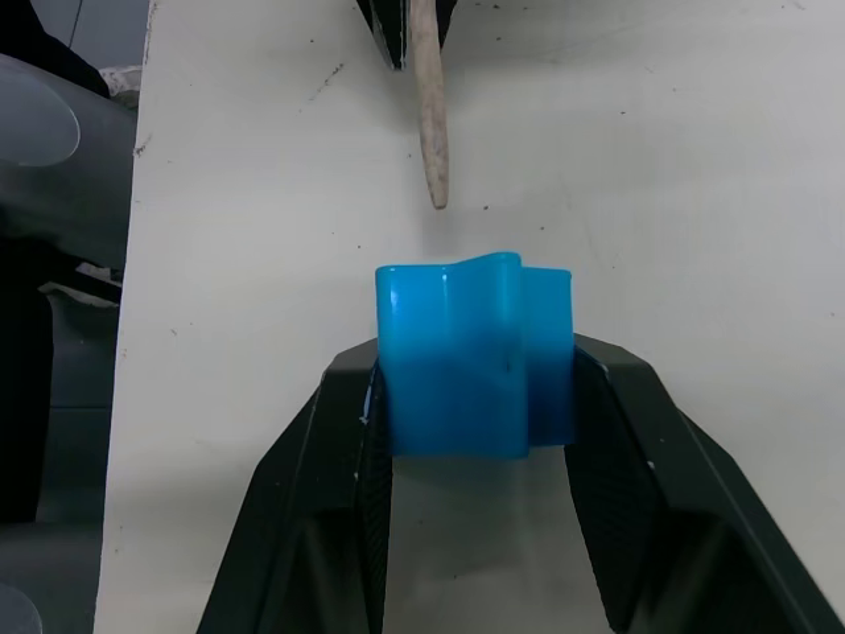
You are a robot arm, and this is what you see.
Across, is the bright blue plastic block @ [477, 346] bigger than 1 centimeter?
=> Yes
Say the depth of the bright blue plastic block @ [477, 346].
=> 7.6 centimeters from the camera.
